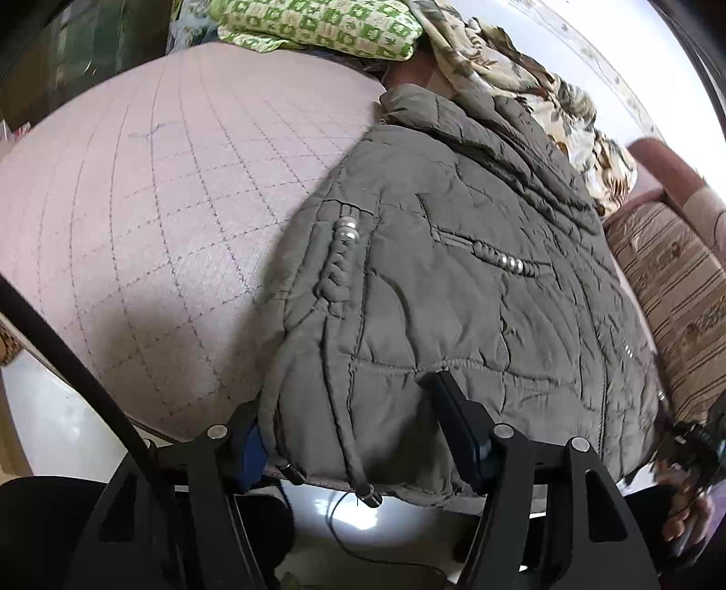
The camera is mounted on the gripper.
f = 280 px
Query: From where this photo was taken, how far away is the spot at pixel (137, 265) (millimeters)?
Result: 115 millimetres.
Query: Estimate the camera's range to the spot at pixel (159, 315). (in millimeters)
Result: 112 millimetres.
Query: Along the viewing direction, how far away is the pink quilted bed @ (150, 218) (millimeters)?
Result: 129 millimetres.
Query: How much farther than the grey-olive padded jacket @ (453, 282) is the spot at pixel (494, 139) from the camera (millimeters)?
Result: 146 millimetres.
